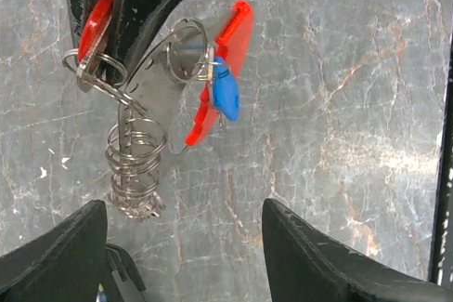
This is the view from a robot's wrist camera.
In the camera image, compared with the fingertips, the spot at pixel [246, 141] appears higher.
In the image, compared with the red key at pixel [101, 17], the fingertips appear lower.
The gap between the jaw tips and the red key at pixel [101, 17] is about 80 millimeters.
